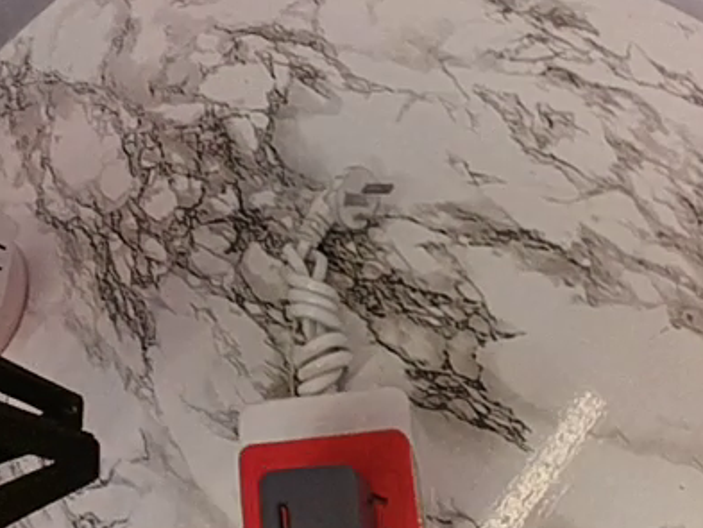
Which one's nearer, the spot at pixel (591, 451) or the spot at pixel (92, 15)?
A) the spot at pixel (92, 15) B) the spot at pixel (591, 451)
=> B
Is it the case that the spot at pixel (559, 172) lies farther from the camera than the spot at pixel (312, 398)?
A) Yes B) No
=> A
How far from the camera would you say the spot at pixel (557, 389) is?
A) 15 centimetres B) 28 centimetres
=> B
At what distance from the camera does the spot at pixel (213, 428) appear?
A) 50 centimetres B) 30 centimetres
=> B
